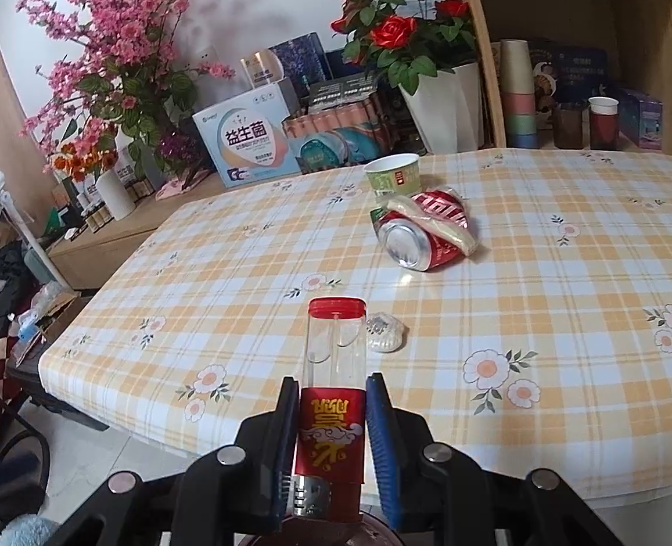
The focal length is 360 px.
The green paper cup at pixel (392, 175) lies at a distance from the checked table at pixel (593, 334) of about 33.5 centimeters.
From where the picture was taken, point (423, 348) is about 30.3 centimeters away.
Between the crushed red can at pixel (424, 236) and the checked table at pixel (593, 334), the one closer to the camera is the checked table.
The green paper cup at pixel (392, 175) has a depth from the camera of 48.7 centimeters.
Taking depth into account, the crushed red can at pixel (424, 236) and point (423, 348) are 11.5 centimeters apart.
